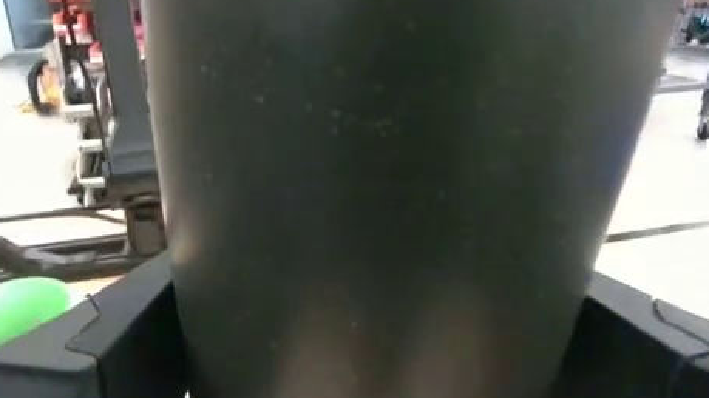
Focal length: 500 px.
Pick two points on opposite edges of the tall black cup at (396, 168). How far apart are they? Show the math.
Real size ≈ 5.9 cm
Opposite edges: (159, 168), (626, 168)
Size in pixels = 626 - 159 = 467 px
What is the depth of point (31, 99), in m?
4.30
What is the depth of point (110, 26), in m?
0.55
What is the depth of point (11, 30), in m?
4.75
